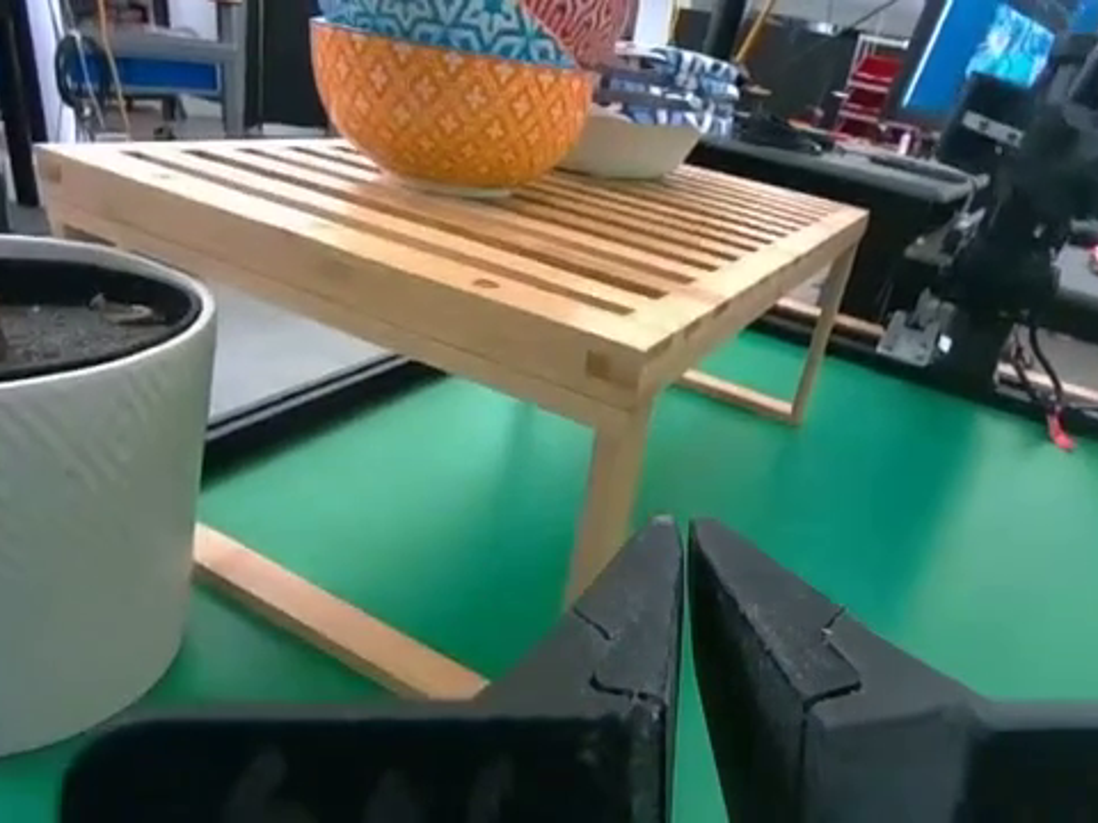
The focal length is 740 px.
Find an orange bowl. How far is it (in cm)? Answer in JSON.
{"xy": [465, 122], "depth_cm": 27.6}
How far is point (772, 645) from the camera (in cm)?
6.7
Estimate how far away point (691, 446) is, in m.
0.518
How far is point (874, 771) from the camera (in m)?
0.047
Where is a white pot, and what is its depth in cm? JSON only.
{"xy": [40, 467], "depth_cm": 19.0}
